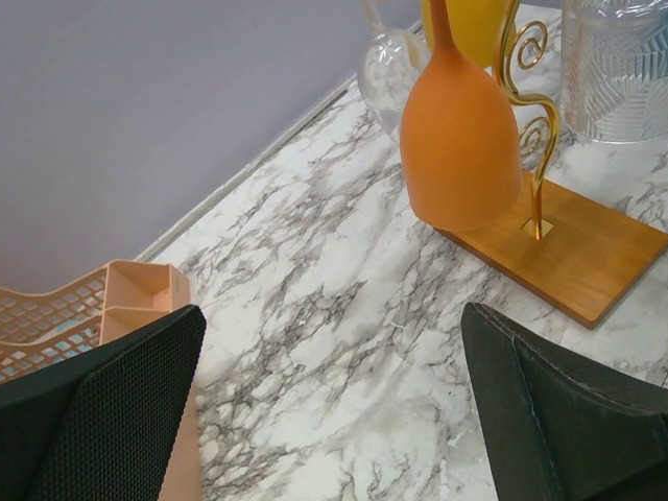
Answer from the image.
**Question:** From this vantage point, how far off is pixel (1, 309), in cm?
**Answer:** Somewhere near 62.1 cm.

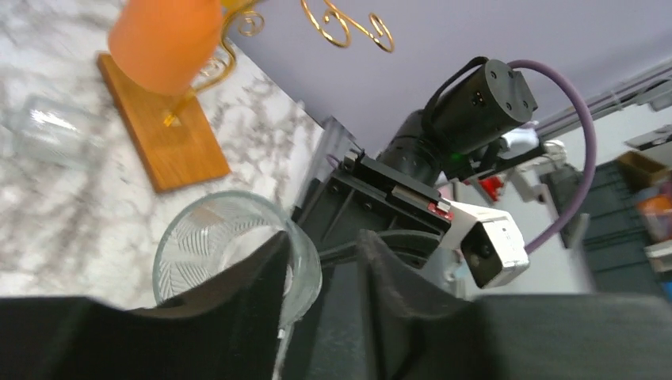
**Question:** From this vantage point, how far off is pixel (328, 55), in cm?
**Answer:** Somewhere near 74.2 cm.

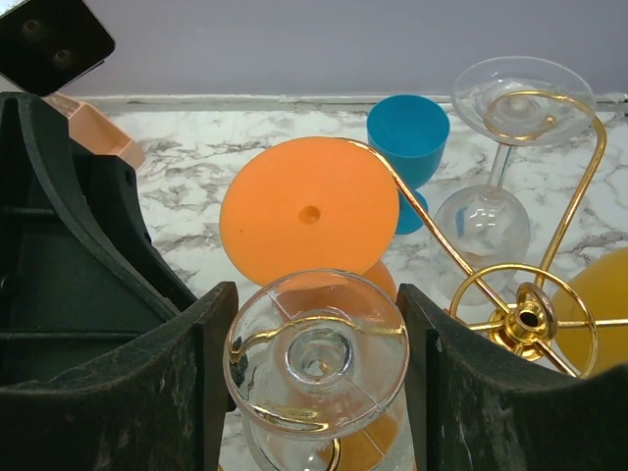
**Question:** From this vantage point, how far off is pixel (268, 186), in cm?
**Answer:** Somewhere near 18.2 cm.

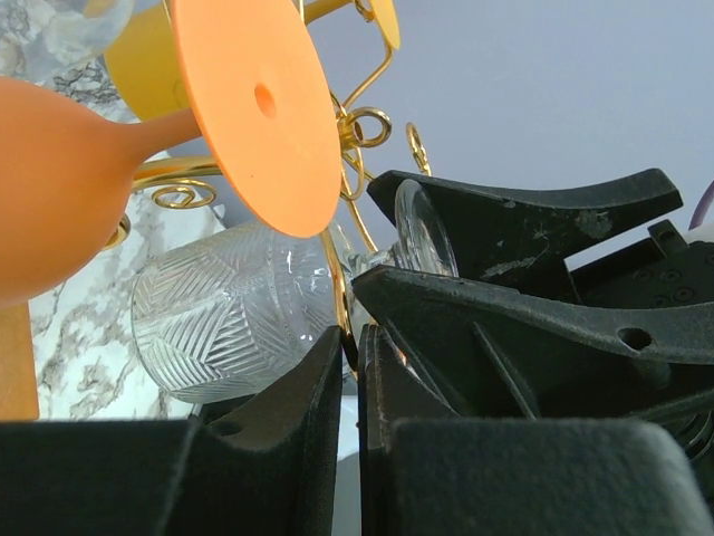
**Question:** From this vantage point, how far off is pixel (308, 150), in cm?
**Answer:** Somewhere near 13.7 cm.

